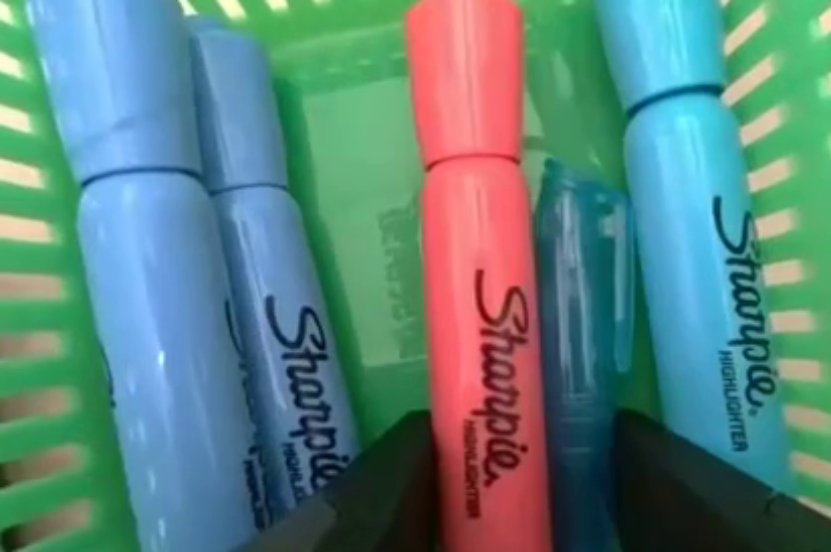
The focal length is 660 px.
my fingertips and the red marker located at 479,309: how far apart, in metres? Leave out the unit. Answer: 0.027
